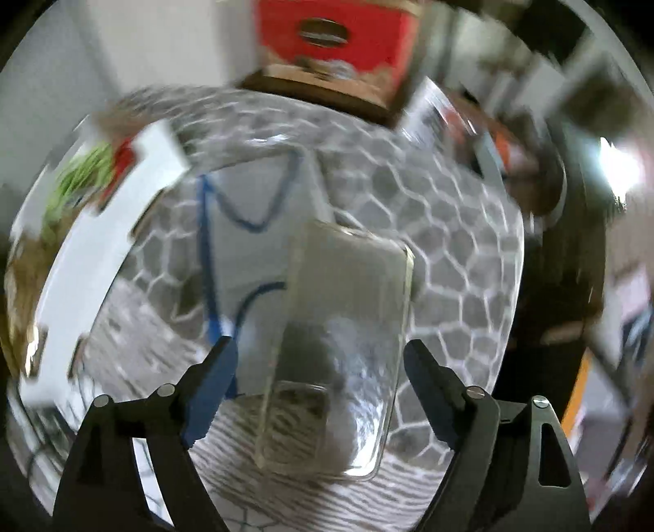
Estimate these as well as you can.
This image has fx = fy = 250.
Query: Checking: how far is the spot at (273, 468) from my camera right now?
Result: about 11.7 cm
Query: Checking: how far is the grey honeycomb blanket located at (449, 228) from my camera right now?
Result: about 17.3 cm
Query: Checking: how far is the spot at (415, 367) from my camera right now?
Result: about 9.3 cm
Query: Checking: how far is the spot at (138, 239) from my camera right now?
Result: about 16.1 cm
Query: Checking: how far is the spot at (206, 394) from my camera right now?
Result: about 7.2 cm
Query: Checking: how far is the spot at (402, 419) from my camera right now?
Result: about 13.1 cm
